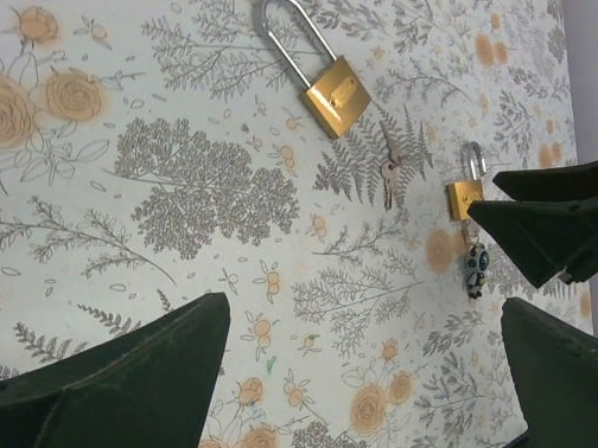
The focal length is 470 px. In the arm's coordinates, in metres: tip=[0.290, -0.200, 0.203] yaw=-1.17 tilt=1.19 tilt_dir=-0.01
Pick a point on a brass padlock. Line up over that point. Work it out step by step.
Brass padlock: pixel (460, 194)
Where the gripper would land: (146, 308)
Offset right in the picture: about 0.298 m
Offset up in the picture: about 0.121 m
Picture right, in the arm's axes = (cos(yaw), sin(yaw)) = (cos(-1.17), sin(-1.17)) = (0.390, -0.921)
Picture up, in the arm's axes = (-sin(yaw), cos(yaw)) = (0.921, 0.390)
Move = offset right * picture right + offset up * picture up = 0.298 * (0.390, -0.921) + 0.121 * (0.921, 0.390) = (0.228, -0.227) m
Target = tip + move = (0.290, -0.200) + (0.228, -0.227) = (0.518, -0.427) m
Length of the move = sqrt(0.228^2 + (-0.227)^2) = 0.322 m
Lined up to begin with (within 0.02 m)? 0.322 >= 0.02, so no
